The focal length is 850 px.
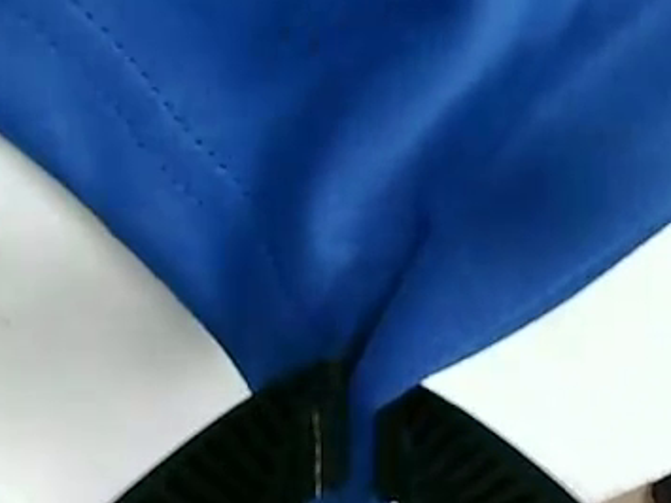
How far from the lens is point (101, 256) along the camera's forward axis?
0.506 feet

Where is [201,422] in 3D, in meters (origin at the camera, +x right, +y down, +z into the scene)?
(-0.026, 0.034, 0.170)

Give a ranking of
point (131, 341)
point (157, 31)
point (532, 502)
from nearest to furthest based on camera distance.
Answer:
point (532, 502) → point (157, 31) → point (131, 341)

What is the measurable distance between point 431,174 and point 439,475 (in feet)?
0.164

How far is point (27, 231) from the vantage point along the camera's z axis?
6.00 inches

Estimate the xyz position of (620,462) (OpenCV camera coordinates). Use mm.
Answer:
(59, 44, 173)

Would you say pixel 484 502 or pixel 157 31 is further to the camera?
pixel 157 31

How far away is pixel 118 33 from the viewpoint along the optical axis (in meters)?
0.133

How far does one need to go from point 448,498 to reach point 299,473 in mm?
22

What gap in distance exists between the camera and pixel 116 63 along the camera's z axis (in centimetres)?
13.4

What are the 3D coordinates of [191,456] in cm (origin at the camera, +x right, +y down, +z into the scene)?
(-1.8, 2.6, 10.8)

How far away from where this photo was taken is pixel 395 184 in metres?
0.136

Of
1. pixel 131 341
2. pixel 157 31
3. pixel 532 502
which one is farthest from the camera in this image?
pixel 131 341

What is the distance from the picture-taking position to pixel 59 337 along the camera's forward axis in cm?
16.2

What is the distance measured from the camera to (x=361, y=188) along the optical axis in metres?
0.135

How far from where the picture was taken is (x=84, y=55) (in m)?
0.133

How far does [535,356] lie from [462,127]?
53 millimetres

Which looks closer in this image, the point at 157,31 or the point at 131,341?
the point at 157,31

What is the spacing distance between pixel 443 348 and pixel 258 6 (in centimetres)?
6.0

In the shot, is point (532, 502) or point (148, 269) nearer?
point (532, 502)

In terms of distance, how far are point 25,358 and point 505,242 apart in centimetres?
9.2

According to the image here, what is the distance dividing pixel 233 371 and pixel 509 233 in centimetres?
6.2

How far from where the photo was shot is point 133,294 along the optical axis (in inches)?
6.21
